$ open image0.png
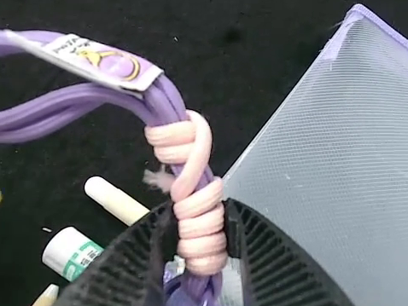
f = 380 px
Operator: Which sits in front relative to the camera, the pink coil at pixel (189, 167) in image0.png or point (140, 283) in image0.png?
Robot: Point (140, 283) in image0.png.
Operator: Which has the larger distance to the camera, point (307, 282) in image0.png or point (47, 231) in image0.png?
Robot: Point (47, 231) in image0.png.
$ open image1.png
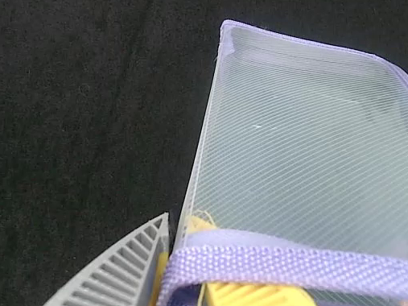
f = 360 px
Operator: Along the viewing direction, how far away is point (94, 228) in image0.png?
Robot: About 21.0 cm.
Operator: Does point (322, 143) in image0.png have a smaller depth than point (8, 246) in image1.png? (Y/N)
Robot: N.
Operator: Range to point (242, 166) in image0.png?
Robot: About 24.6 cm.
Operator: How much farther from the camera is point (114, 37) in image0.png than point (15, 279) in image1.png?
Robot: 3.9 cm.
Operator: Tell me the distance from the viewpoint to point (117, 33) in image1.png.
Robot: About 24.2 cm.
